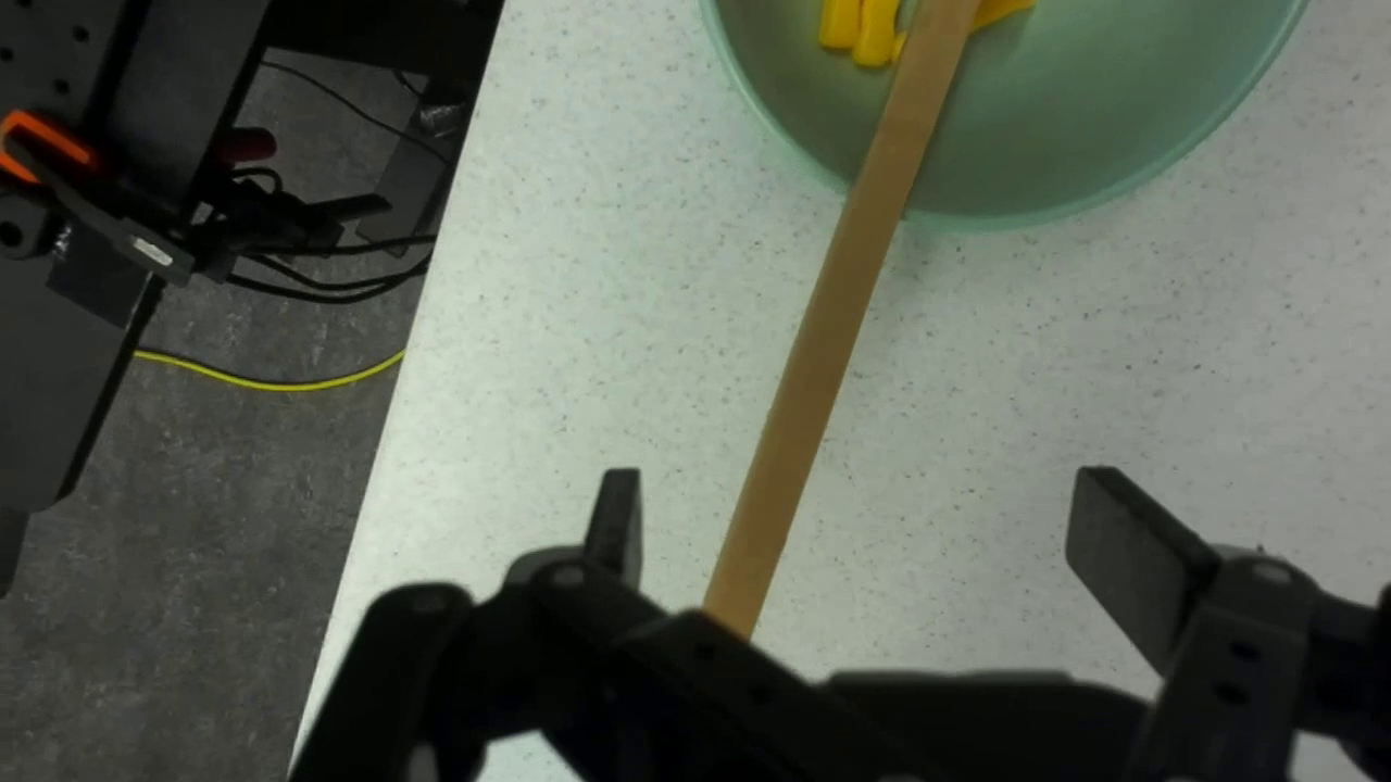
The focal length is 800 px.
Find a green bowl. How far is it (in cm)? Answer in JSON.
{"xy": [1099, 79], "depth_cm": 27.0}
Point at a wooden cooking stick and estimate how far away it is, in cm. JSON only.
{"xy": [794, 427], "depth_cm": 21.5}
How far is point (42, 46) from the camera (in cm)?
34.7
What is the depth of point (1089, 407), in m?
0.338
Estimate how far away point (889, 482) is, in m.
0.349
